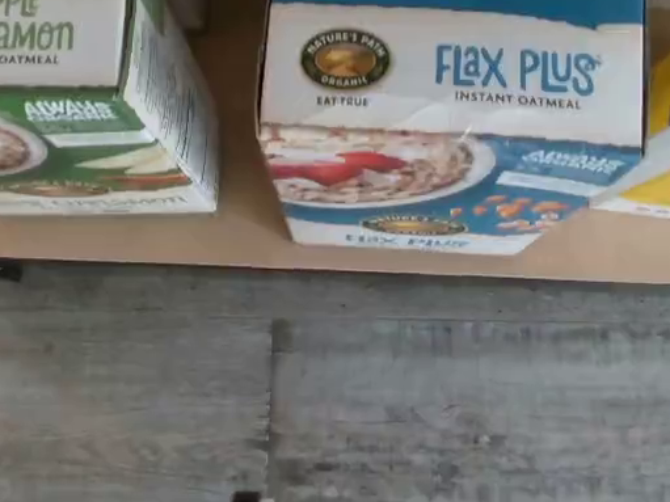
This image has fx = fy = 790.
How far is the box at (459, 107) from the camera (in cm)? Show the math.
Actual size ≈ 12.1 cm
Edges: (262, 97), (641, 118)
Apparent size = sqrt((641 - 262)^2 + (118 - 97)^2) = 380 px
Depth = focal length * actual size / apparent size = 790 * 12.1 / 380 = 25.2 cm
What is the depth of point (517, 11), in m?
0.258
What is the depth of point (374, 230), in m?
0.379
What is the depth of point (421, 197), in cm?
32.3
